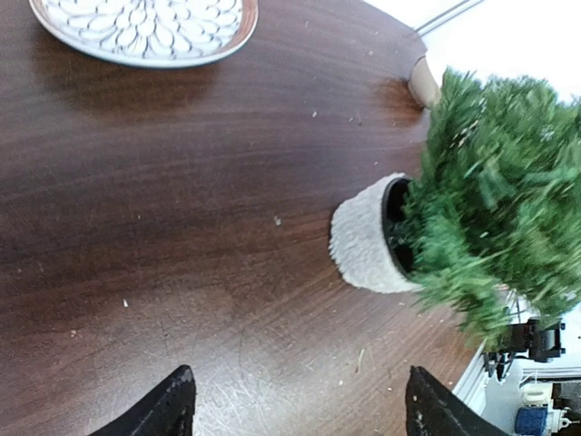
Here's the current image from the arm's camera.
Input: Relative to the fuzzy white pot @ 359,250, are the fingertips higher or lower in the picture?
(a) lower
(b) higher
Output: (a) lower
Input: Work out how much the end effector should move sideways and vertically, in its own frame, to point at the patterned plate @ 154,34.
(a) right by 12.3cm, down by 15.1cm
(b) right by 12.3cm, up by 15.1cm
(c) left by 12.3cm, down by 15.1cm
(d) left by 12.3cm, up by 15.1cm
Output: (d) left by 12.3cm, up by 15.1cm
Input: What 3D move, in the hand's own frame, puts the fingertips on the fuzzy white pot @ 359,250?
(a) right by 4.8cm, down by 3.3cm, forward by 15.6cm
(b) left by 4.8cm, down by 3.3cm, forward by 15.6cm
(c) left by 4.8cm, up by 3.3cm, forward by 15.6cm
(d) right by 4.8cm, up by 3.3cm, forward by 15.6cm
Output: (a) right by 4.8cm, down by 3.3cm, forward by 15.6cm
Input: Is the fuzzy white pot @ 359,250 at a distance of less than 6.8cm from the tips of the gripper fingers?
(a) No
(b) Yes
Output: (a) No
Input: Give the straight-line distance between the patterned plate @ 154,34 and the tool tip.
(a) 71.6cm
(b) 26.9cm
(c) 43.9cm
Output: (b) 26.9cm
